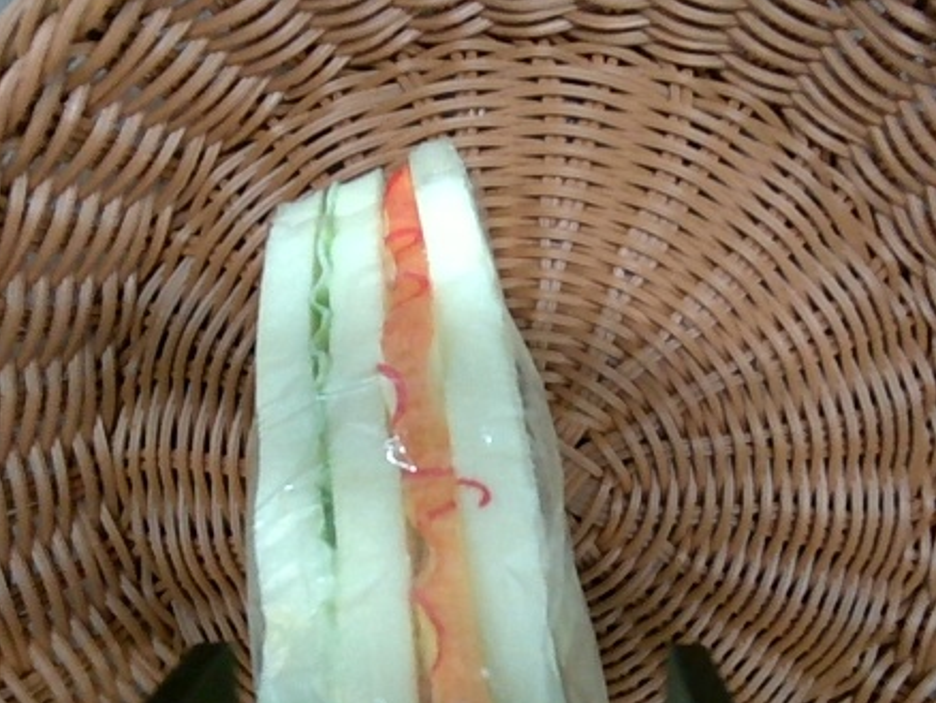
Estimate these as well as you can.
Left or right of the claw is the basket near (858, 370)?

right

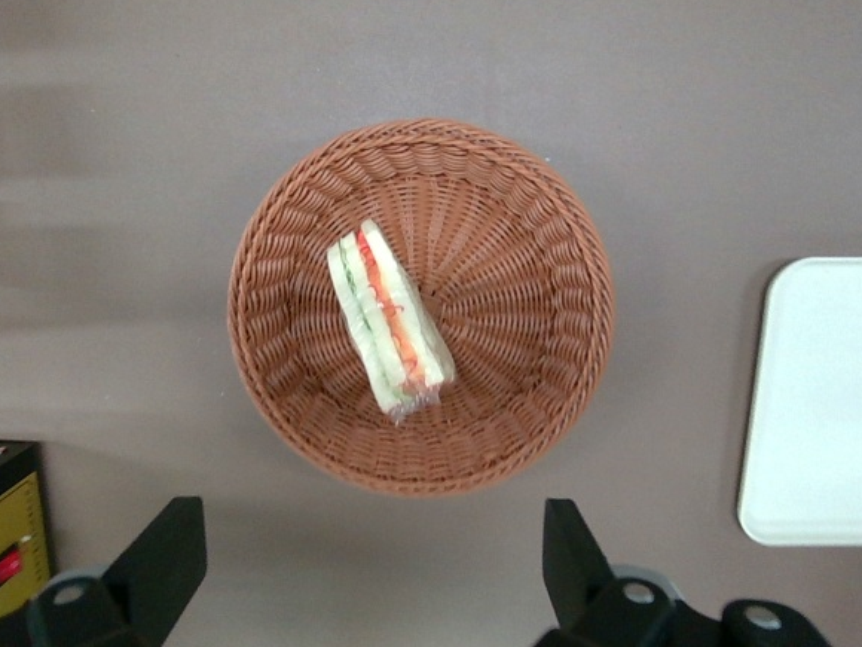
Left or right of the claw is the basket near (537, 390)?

right

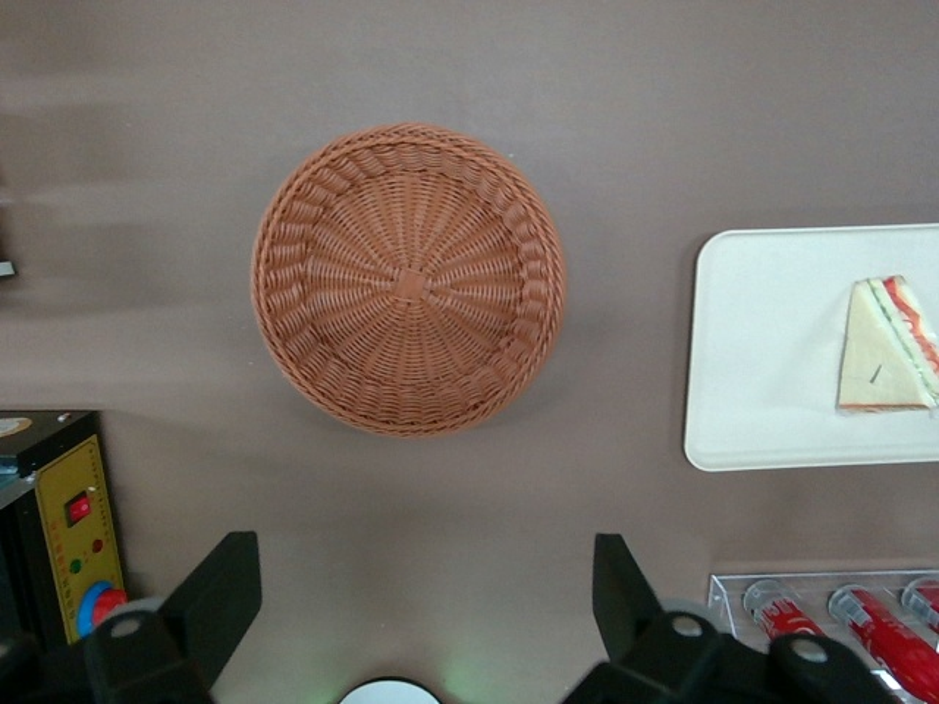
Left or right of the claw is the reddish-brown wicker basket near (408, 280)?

left

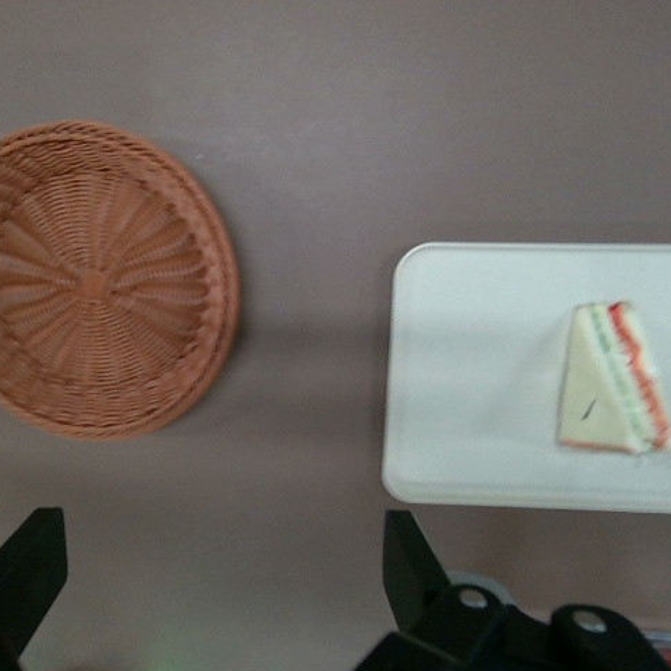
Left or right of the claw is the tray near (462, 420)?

right

